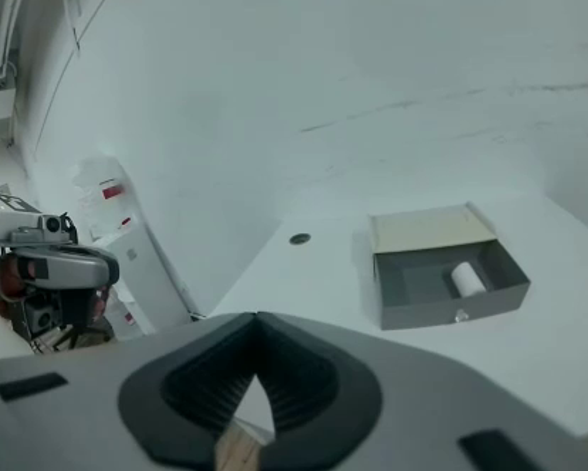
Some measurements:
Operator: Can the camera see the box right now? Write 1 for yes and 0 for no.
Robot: 1
